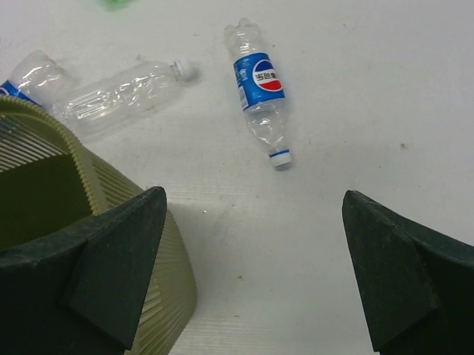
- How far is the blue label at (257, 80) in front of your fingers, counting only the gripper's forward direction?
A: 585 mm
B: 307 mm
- B
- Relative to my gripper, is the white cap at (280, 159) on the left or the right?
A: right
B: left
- A
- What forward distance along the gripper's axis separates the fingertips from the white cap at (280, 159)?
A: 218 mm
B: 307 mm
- A
